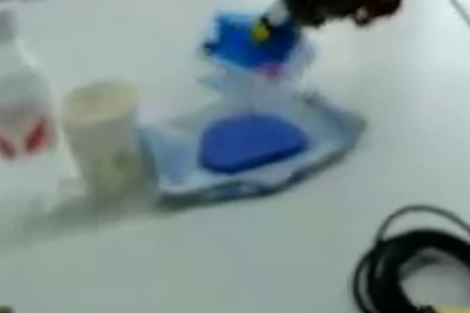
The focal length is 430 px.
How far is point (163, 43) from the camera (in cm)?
68.2
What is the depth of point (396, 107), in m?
0.483
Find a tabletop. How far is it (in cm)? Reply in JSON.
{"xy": [157, 305], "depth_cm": 27.0}
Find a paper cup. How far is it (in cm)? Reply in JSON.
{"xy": [103, 135], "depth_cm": 32.6}
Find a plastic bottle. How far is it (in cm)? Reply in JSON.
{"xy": [17, 91], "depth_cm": 29.2}
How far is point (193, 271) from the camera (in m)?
0.295
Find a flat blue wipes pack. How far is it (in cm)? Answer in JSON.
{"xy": [252, 145], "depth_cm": 40.3}
